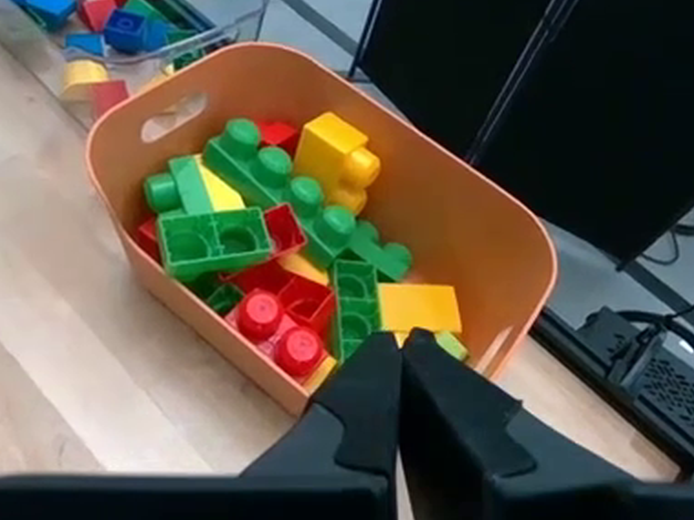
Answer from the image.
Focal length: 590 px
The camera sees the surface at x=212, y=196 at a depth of 42.1 centimeters.
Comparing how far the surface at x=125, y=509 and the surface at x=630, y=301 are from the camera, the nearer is the surface at x=125, y=509.
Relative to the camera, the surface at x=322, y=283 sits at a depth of 41.8 centimeters.
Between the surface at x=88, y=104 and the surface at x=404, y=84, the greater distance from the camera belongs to the surface at x=404, y=84.
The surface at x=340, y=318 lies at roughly 40.2 centimeters from the camera.
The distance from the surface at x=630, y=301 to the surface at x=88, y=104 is 158.1 centimeters.
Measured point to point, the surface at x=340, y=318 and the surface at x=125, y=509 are 36.9 centimeters apart.
